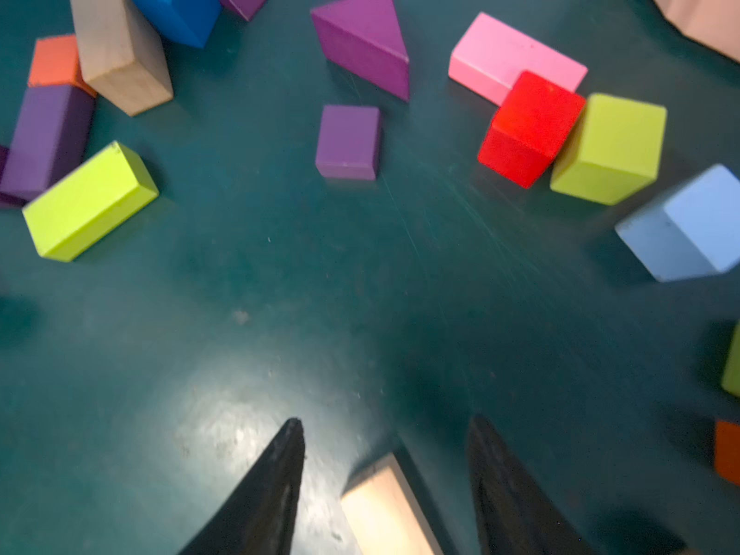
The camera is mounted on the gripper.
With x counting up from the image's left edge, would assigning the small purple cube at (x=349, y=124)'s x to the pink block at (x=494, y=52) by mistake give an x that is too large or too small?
Too small
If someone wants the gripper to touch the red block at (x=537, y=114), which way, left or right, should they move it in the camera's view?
Right
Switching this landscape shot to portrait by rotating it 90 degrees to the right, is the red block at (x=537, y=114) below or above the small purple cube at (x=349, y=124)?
Below
